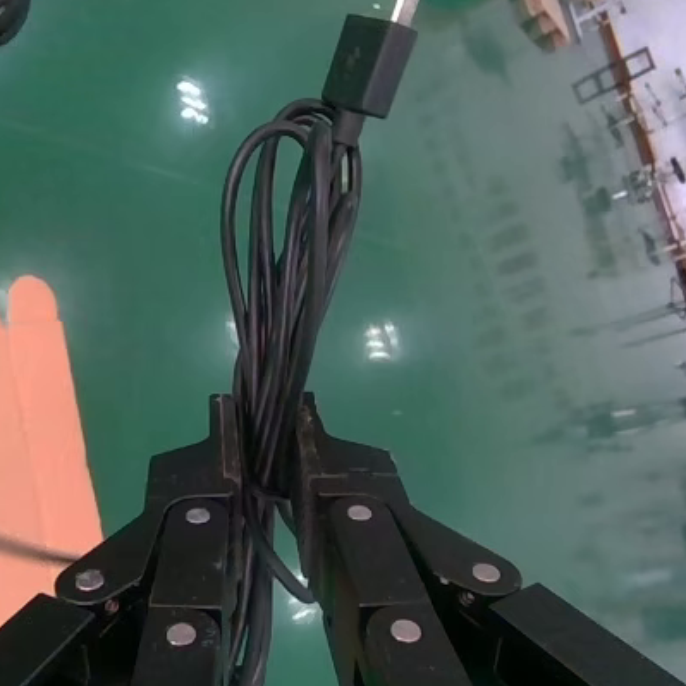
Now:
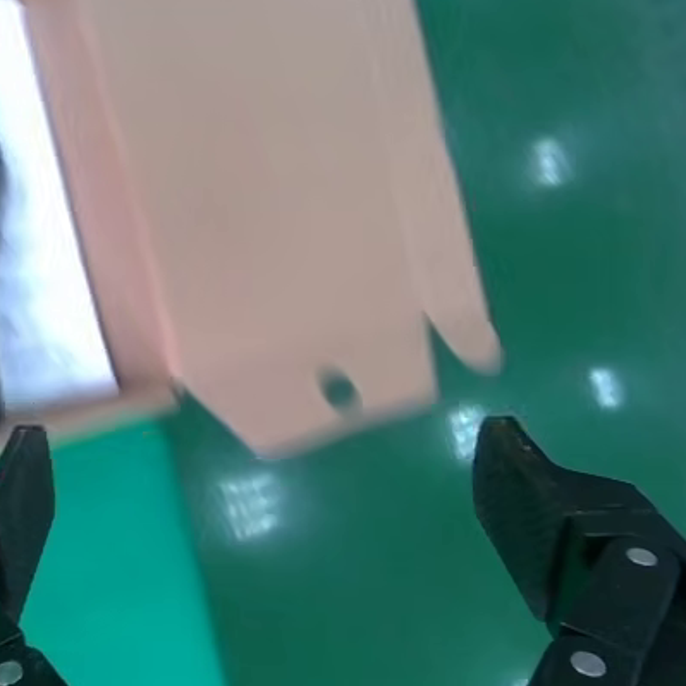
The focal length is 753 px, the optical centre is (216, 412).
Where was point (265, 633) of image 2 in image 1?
out of view
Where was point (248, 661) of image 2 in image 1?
out of view
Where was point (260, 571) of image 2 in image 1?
out of view
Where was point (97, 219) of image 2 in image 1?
out of view
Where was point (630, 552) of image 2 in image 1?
on the gripper
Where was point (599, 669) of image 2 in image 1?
on the gripper
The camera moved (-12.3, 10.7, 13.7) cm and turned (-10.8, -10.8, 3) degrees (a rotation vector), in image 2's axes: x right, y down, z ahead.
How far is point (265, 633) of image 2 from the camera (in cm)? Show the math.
Same point in image 1: out of view, so can't triangulate
Depth ≈ 43.4 cm
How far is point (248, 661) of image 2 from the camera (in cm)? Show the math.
Same point in image 1: out of view, so can't triangulate
Depth ≈ 42.4 cm
